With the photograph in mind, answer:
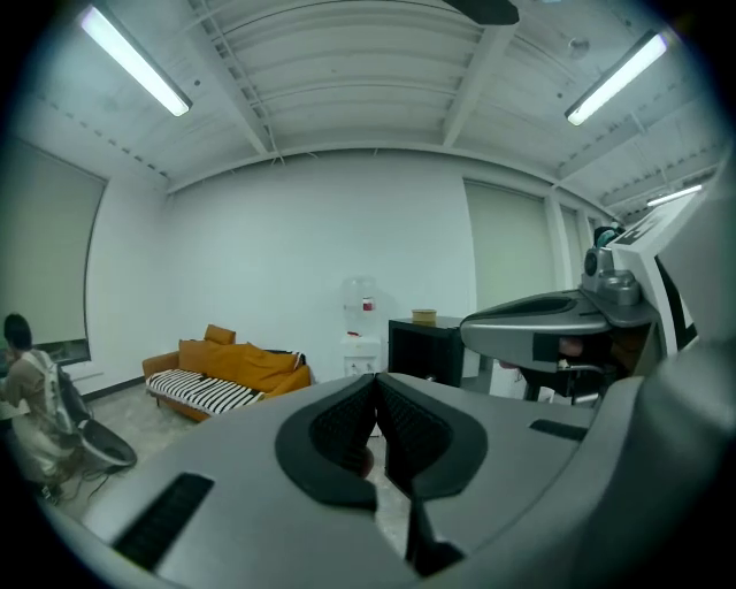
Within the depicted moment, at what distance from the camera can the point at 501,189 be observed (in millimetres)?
1711

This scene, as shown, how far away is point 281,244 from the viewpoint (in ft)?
4.966

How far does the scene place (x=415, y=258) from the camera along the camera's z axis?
1521 mm

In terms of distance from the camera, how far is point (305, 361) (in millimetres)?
1496

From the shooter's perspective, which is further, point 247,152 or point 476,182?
point 476,182

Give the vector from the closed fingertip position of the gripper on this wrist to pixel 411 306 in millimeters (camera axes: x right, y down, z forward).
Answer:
(370, 79, 1402)

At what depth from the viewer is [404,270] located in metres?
1.517

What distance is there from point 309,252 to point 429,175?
1433mm

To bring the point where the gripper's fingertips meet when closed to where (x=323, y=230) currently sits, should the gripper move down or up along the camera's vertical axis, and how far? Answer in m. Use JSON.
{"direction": "up", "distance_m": 0.615}

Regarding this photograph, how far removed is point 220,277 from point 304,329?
1093 mm

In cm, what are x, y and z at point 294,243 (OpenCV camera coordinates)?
(-68.4, -45.2, 151.5)

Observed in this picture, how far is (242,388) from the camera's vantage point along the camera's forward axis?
1.141 meters

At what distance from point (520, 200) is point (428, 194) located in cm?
147.0

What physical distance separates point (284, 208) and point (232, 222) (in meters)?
0.633

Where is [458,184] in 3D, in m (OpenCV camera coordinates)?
(0.945, -1.131, 1.542)

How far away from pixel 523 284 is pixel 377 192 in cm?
198.3

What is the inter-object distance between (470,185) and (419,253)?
1.200 meters

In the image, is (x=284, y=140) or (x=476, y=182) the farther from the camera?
(x=476, y=182)

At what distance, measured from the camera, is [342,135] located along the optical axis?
1.346m

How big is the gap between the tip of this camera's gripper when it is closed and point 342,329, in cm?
144.3

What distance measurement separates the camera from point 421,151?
154.6 cm

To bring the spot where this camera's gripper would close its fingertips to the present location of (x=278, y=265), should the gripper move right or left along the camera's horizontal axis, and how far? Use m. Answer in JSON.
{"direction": "left", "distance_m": 0.846}

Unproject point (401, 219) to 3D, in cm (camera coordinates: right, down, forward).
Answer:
(30.9, -67.5, 152.7)

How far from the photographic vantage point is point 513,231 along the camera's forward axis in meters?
1.697
